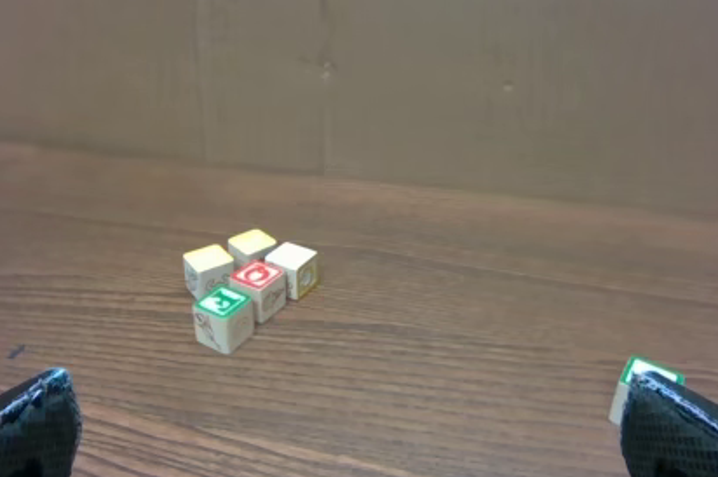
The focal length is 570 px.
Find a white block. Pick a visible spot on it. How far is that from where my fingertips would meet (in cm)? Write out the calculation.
Where the fingertips would meet: pixel (345, 401), depth ≈ 9.5 cm
White block: pixel (225, 309), depth ≈ 37.4 cm
Ahead = object depth - fingertip depth = 37.4 - 9.5 = 27.9 cm
Right of the fingertips ≈ -8.0 cm
Down from the fingertips ≈ 4.1 cm
Distance = √(ahead² + right² + down²) = √(27.9² + (-8.0)² + 4.1²) = 29.3 cm
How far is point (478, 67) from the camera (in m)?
0.573
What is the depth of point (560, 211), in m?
0.580
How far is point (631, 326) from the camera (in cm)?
41.1
